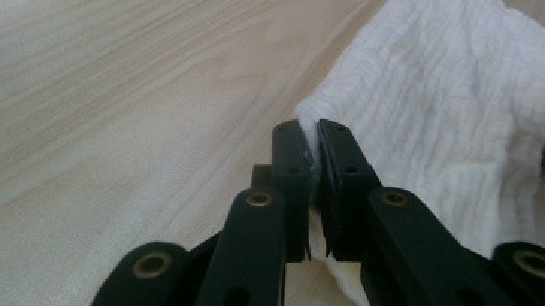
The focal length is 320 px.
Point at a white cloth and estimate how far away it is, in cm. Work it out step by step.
Position in the image: (436, 85)
Edge pixels: (362, 31), (538, 178)
Size in the image = √((538 − 362)² + (178 − 31)²) = 229 px
True size ≈ 13.5 cm
Depth = focal length × true size ÷ size in the image = 320 × 13.5 ÷ 229 = 18.9 cm
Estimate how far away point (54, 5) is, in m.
0.142
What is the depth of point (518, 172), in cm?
18.3
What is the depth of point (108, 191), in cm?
11.3
